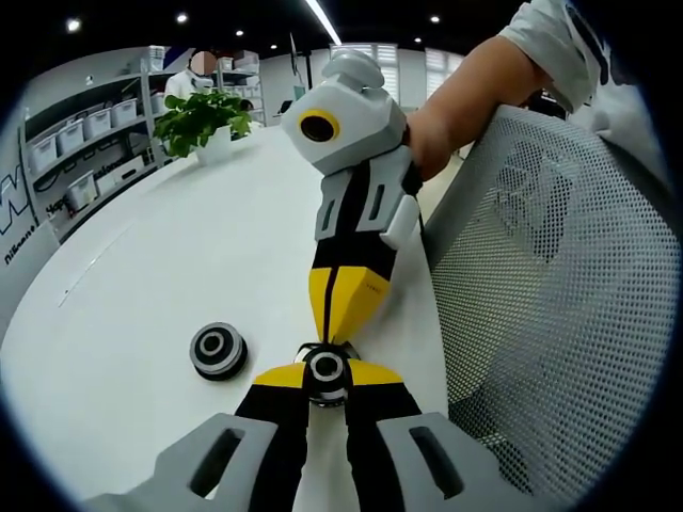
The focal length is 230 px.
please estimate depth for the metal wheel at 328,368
approximately 12.5 cm

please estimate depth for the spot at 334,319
approximately 12.4 cm

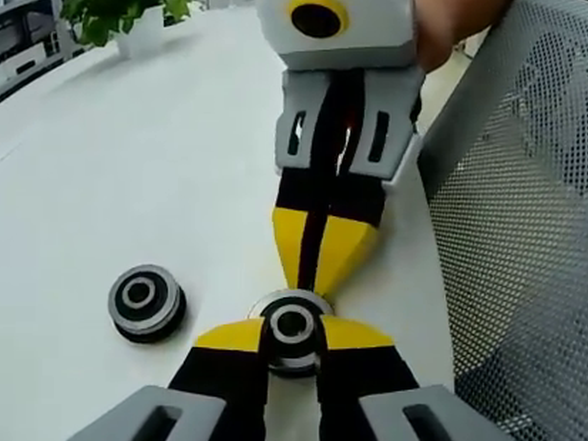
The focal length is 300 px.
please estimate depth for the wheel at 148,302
approximately 13.5 cm

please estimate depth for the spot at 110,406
approximately 11.1 cm

